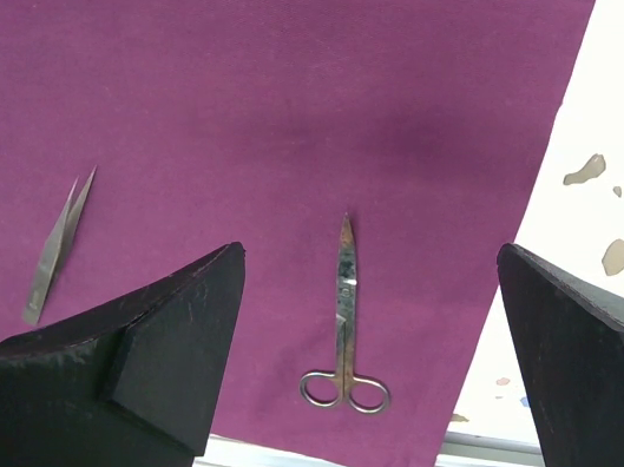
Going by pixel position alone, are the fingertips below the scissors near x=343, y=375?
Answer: no
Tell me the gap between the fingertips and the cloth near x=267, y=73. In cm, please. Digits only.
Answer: 9.6
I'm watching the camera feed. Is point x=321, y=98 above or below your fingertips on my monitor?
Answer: above
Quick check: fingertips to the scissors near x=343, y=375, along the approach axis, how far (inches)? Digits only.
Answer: 0.4
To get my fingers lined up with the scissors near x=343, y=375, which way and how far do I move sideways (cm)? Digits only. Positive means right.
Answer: -1.7
